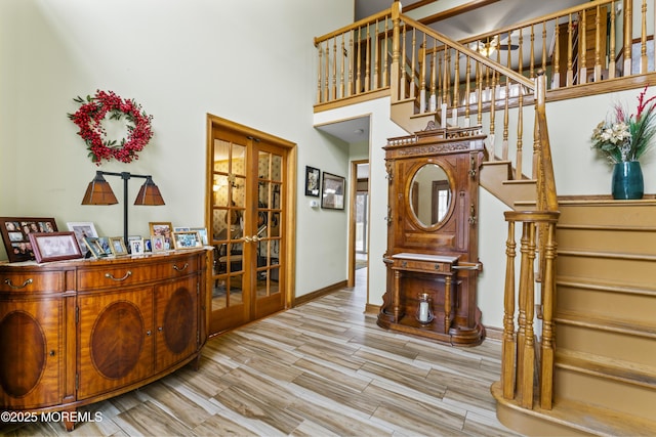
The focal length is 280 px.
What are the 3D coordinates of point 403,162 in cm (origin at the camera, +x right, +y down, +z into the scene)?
(84, -63, 317)

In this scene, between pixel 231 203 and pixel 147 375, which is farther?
pixel 231 203

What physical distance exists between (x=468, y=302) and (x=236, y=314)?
7.76ft

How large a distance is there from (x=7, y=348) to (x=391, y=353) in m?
2.47

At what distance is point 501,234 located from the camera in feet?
9.11

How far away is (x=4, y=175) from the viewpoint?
5.28 feet

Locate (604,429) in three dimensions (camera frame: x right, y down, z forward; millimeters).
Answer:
(1288, 985, 1327)

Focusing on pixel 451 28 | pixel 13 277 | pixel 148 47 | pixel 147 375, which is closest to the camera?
pixel 13 277

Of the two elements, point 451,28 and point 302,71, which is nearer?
point 302,71

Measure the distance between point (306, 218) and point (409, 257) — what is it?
5.16 feet

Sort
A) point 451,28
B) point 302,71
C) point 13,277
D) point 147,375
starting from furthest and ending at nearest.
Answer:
point 451,28 → point 302,71 → point 147,375 → point 13,277

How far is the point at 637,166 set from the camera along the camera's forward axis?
2.50m

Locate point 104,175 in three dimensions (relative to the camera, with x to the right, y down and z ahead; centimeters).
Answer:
(-156, -30, 198)

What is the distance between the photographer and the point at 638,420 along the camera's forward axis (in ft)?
4.49

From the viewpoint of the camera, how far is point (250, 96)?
3.07m

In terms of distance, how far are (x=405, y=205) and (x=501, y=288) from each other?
123cm

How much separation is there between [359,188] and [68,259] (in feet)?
25.9

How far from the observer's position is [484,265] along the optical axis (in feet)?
9.30

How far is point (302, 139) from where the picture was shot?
12.5ft

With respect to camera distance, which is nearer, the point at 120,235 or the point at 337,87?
the point at 120,235

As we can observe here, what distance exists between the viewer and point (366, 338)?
2.79 m

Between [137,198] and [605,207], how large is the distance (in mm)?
3412

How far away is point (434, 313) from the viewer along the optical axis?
288cm
